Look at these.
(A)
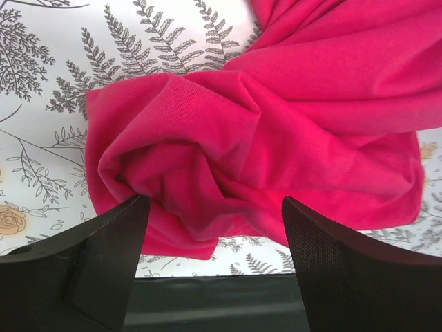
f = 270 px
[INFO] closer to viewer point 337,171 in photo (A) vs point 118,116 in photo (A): point 118,116 in photo (A)
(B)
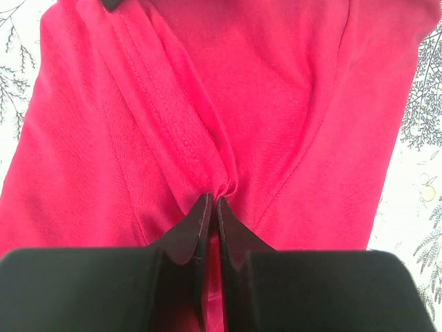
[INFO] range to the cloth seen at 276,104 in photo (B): 17 cm
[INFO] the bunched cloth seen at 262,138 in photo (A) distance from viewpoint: 15 cm
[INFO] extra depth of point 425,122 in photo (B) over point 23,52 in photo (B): 3 cm
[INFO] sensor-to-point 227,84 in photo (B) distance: 17 cm
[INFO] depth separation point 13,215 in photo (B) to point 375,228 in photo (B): 3 cm
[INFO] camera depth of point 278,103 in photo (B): 17 cm
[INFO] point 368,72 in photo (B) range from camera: 17 cm
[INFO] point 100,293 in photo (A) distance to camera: 9 cm
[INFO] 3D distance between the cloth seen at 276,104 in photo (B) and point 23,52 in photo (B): 16 cm
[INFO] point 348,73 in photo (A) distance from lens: 14 cm
